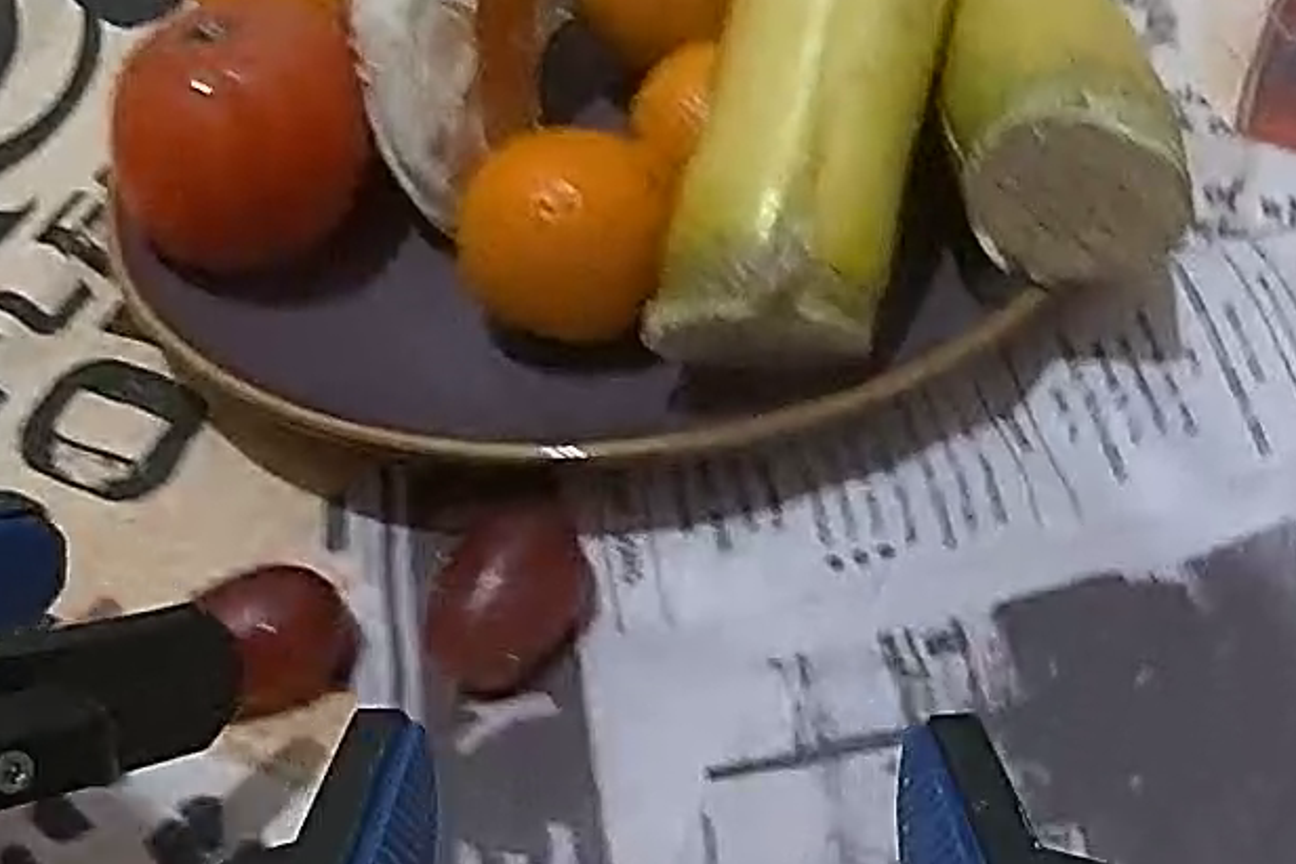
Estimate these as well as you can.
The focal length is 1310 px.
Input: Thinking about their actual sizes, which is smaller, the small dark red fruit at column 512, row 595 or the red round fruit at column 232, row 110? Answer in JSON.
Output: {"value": "small dark red fruit"}
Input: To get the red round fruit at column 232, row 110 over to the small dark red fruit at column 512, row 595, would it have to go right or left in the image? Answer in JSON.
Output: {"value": "right"}
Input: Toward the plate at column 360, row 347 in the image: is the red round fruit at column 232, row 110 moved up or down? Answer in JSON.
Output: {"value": "down"}
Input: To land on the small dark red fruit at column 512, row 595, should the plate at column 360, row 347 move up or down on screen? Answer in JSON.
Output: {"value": "down"}
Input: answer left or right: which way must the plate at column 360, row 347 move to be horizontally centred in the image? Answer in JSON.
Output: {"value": "right"}
